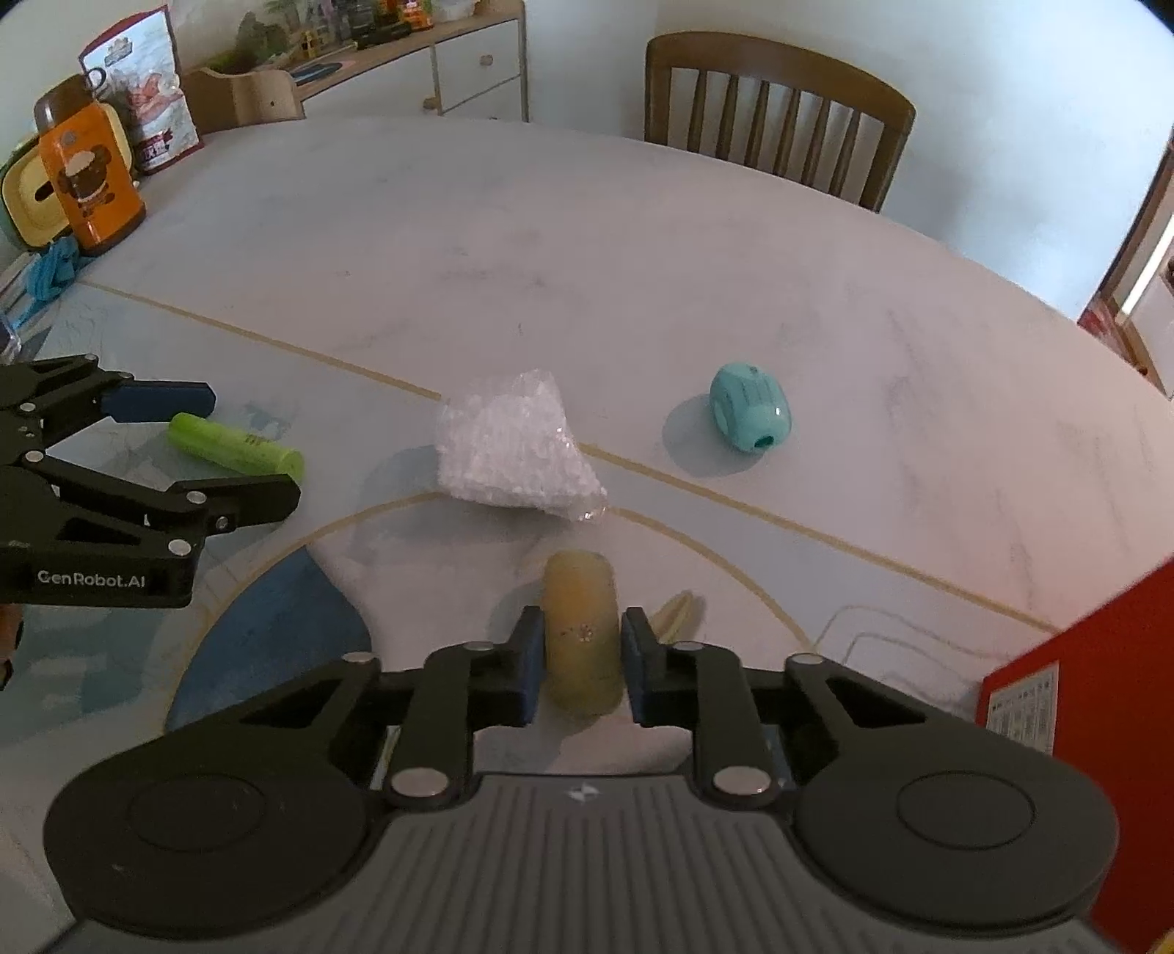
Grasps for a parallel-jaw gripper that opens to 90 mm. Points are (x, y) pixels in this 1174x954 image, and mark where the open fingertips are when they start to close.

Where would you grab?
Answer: [[416, 476], [602, 445]]

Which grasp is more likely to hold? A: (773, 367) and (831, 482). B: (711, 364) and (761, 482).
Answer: B

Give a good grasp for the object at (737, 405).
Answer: [[685, 418], [799, 416]]

